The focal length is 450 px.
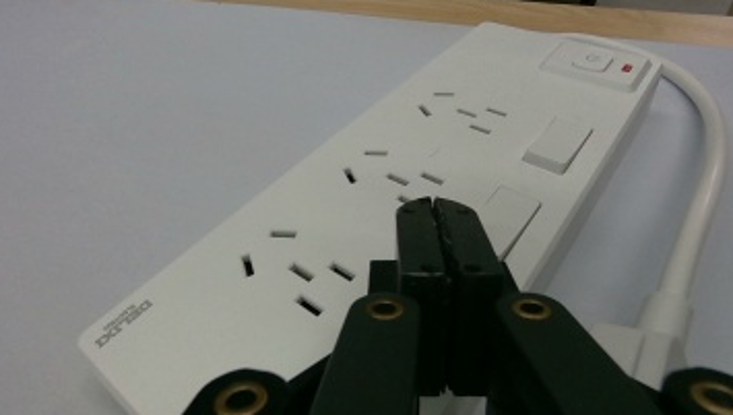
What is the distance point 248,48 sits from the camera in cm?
27.5

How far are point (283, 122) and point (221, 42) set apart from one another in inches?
4.15

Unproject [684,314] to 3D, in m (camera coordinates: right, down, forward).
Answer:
(0.075, 0.025, 0.100)

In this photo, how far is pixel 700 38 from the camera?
274mm

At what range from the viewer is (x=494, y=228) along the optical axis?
12.4 centimetres

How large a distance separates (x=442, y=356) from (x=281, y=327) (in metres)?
0.048

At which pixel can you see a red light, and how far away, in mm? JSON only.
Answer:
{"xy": [626, 69], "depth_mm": 172}

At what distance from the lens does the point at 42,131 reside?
233 millimetres

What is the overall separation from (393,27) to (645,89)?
158 millimetres

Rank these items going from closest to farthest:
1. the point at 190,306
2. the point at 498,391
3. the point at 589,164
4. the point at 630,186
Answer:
1. the point at 498,391
2. the point at 190,306
3. the point at 589,164
4. the point at 630,186

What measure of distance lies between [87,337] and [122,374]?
1.6 centimetres

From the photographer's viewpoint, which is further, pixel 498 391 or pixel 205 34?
pixel 205 34

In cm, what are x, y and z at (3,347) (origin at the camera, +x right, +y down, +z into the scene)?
(-11.1, 4.3, 14.4)

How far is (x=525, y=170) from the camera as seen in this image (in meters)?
0.140

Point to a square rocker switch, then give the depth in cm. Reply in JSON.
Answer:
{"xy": [508, 217], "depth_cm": 12.6}

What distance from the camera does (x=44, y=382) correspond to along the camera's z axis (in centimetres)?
13.4

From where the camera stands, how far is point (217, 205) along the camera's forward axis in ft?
0.591

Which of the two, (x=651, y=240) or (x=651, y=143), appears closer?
(x=651, y=240)

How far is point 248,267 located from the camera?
0.127 meters
